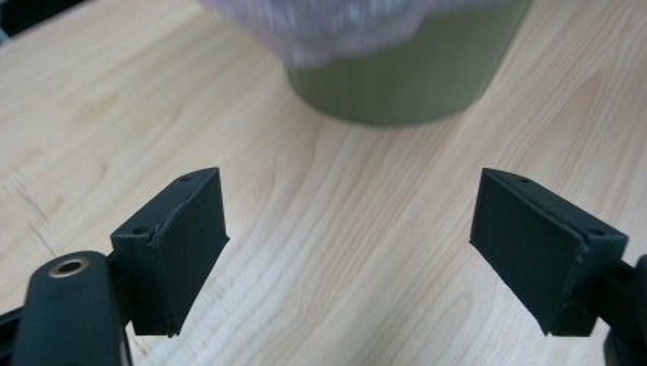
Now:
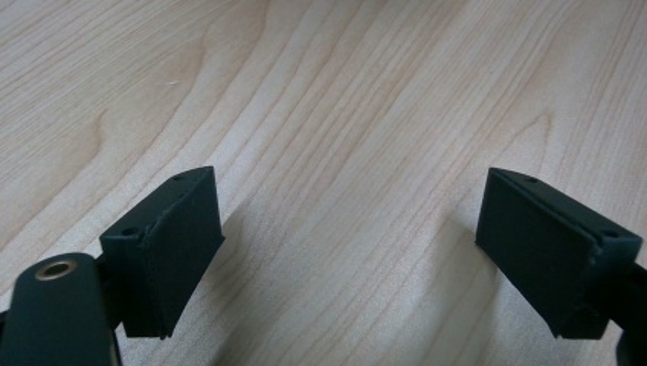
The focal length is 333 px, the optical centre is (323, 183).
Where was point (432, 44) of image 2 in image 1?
[431, 168]
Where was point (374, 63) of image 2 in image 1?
[389, 183]
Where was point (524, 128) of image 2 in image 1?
hidden
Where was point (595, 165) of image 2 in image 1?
hidden
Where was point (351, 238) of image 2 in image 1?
[372, 311]
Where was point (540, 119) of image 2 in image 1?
hidden
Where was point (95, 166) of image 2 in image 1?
hidden
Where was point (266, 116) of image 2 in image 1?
[316, 223]
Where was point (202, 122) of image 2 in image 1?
[275, 227]
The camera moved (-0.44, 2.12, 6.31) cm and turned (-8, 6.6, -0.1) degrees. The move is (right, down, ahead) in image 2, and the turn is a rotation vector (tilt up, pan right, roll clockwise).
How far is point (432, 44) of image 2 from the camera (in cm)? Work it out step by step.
In image 1: (431, 168)
Lens distortion: small
With the camera's turn undone = (431, 168) rotated by (8, -6.6, 0.1) degrees = (391, 122)
Disparity in y = 122 − 44 = 78 px
Pixels from centre = 122 − 183 = -61 px
Depth = (focal length × move down − pixels from centre × move ahead) ÷ disparity = (333 × 2.12 − (-61) × 6.31) ÷ 78 = (705.96 − (-384.91)) ÷ 78 = 1090.87 ÷ 78 = 14.0 cm
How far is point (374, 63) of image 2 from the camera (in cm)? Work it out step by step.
In image 1: (389, 183)
Lens distortion: small
With the camera's turn undone = (389, 183) rotated by (8, -6.6, 0.1) degrees = (350, 137)
Disparity in y = 137 − 63 = 74 px
Pixels from centre = 137 − 183 = -46 px
Depth = (focal length × move down − pixels from centre × move ahead) ÷ disparity = (333 × 2.12 − (-46) × 6.31) ÷ 74 = (705.96 − (-290.26)) ÷ 74 = 996.22 ÷ 74 = 13.5 cm
